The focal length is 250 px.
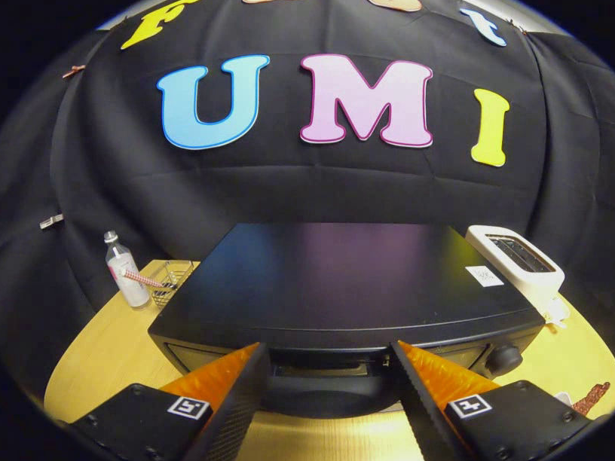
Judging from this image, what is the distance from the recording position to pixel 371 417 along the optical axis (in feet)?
0.64

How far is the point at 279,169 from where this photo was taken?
635 mm

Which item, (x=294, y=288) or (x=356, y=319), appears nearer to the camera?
(x=356, y=319)

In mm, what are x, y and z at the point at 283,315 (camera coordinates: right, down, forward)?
(-17, 65, 155)

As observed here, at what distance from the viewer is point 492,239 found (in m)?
0.36

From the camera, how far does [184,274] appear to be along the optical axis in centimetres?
54.7

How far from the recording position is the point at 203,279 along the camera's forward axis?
0.20 m

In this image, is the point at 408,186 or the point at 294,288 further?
the point at 408,186

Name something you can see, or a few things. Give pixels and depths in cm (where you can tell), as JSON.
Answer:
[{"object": "white toaster", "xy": [521, 262], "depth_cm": 27.9}, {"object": "wooden table", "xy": [95, 360]}, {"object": "black toaster oven", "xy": [336, 285], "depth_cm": 18.6}, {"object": "clear bottle", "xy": [124, 271]}]

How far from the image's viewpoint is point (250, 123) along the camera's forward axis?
58.7 centimetres

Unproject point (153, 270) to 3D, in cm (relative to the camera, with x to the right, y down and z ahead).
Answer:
(-43.6, 11.6, 59.0)

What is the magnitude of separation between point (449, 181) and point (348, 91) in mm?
404

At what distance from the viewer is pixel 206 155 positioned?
24.30 inches

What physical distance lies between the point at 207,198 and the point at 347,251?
54.9 centimetres

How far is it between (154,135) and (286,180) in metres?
0.45

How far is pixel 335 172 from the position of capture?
0.63 meters

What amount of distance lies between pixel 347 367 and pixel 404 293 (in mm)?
77

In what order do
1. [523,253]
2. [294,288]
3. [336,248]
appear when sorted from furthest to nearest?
[523,253]
[336,248]
[294,288]
